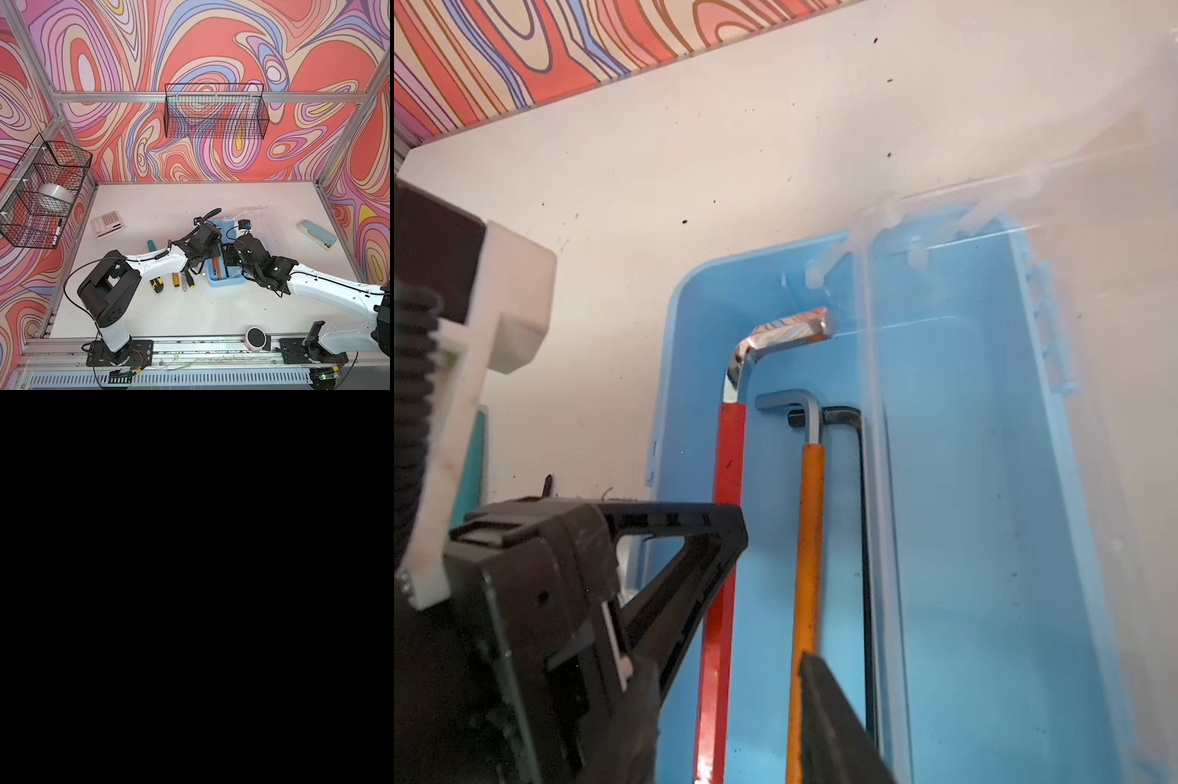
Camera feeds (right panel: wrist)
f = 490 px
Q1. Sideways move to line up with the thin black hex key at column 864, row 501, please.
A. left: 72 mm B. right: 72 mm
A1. B

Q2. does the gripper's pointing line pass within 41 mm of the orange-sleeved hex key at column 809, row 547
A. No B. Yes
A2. A

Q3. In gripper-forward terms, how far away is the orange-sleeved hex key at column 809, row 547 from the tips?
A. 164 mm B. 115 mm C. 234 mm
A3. B

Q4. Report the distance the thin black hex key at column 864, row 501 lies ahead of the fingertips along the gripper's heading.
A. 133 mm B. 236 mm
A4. A

